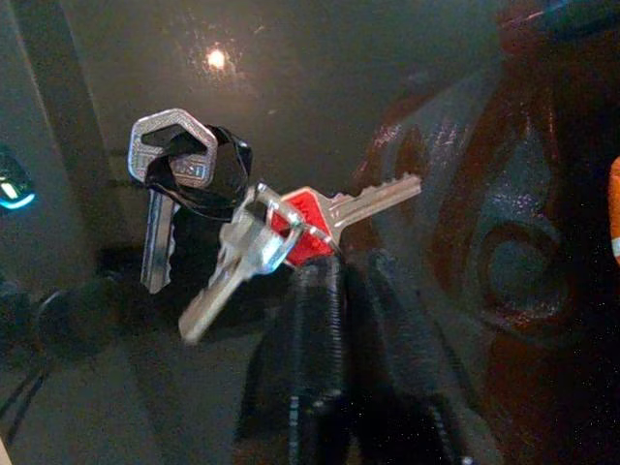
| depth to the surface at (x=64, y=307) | 11 cm |
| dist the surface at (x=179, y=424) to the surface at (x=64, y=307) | 5 cm |
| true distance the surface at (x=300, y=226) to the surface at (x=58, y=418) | 9 cm |
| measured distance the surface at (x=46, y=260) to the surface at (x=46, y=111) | 4 cm |
